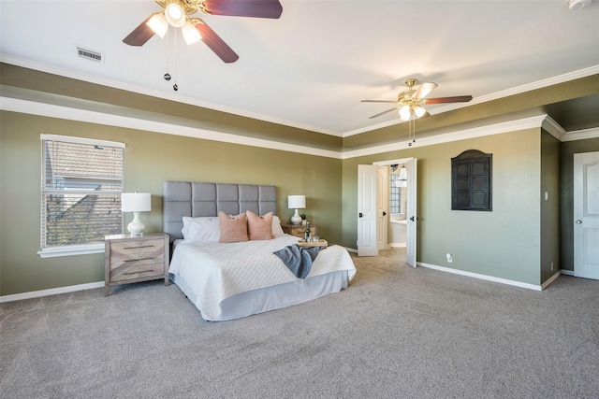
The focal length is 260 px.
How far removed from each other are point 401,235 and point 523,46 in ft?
17.8

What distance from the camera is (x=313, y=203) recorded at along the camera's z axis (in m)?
6.21

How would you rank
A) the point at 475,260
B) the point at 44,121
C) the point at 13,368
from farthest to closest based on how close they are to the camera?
the point at 475,260
the point at 44,121
the point at 13,368

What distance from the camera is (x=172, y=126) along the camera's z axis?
4379 millimetres

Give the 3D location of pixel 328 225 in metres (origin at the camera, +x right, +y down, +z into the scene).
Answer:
(0.72, 0.64, 6.47)

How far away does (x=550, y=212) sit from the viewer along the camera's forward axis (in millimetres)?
4328

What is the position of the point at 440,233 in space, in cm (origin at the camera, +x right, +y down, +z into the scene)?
(264, 63, 496)

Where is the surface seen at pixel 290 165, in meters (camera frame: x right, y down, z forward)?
(-0.20, -0.75, 5.85)

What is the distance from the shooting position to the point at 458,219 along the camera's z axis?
4715mm

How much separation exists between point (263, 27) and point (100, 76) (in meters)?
2.39

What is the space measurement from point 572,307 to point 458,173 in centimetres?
237

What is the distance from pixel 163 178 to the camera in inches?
170

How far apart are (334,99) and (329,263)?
8.08 feet

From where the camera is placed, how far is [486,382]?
1906mm

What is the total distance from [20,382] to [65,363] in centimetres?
26

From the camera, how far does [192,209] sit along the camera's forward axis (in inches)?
176

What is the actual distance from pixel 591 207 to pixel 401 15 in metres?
4.98

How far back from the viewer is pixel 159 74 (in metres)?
3.30

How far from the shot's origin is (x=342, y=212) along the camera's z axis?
6770 mm

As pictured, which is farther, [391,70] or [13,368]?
[391,70]

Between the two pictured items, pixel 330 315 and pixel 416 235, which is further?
pixel 416 235

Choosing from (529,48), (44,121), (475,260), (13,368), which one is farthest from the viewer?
(475,260)
